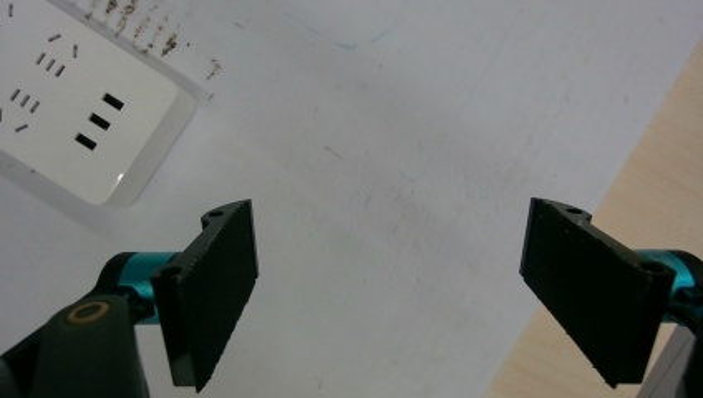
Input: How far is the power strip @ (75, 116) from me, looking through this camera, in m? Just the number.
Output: 0.207
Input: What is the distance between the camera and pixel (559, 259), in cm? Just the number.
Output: 8.7
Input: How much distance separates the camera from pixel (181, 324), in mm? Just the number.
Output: 65
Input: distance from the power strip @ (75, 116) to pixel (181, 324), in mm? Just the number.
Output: 204
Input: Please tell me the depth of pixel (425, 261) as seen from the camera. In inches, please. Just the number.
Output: 9.7
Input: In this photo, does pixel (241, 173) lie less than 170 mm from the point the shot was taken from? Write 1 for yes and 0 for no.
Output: 0
